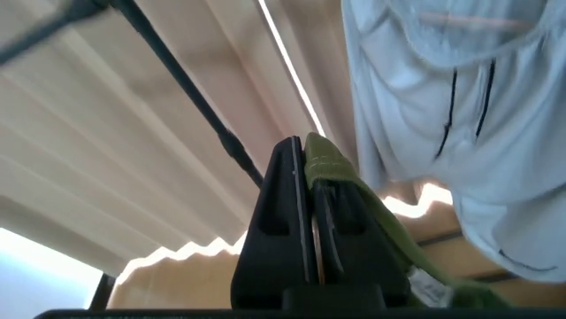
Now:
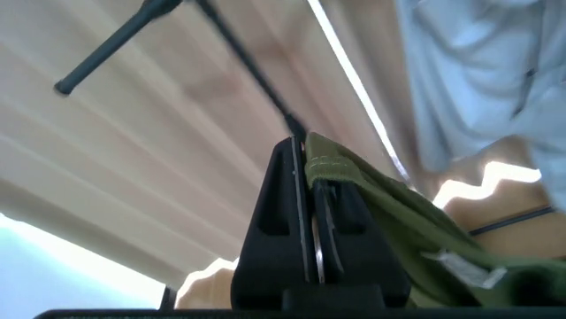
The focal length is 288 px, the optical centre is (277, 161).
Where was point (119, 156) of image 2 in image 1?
[54, 141]
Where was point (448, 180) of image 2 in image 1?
[388, 196]
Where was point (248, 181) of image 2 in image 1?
[195, 178]
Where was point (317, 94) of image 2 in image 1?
[268, 103]
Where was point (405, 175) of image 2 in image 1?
hidden
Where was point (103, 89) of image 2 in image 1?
[36, 69]
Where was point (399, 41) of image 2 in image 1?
[349, 64]
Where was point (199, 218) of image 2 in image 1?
[142, 209]
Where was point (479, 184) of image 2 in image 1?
[416, 203]
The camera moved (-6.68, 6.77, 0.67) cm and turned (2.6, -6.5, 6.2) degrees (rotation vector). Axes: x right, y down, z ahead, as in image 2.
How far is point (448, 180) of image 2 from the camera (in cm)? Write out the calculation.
Same point in image 1: (388, 196)
Lens distortion: small
Without the rotation = (388, 196) rotated by (-2.6, 6.5, -6.2) degrees = (432, 197)
Disparity in y = 197 - 180 = 17 px
Pixels from centre = 197 - 161 = 36 px
Depth = (focal length * move down - pixels from centre * move ahead) / disparity = (288 * 6.77 - 36 * 0.67) / 17 = (1949.76 - 24.12) / 17 = 1925.64 / 17 = 113.3 cm
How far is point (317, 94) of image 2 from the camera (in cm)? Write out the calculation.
Same point in image 1: (268, 103)
Lens distortion: small
Without the rotation = (268, 103) rotated by (-2.6, 6.5, -6.2) degrees = (295, 116)
Disparity in x = 295 - 317 = -22 px
Pixels from centre = 295 - 277 = 18 px
Depth = (focal length * move right - pixels from centre * move ahead) / disparity = (288 * (-6.68) - 18 * 0.67) / (-22) = (-1923.84 - 12.06) / (-22) = -1935.9 / (-22) = 88.0 cm
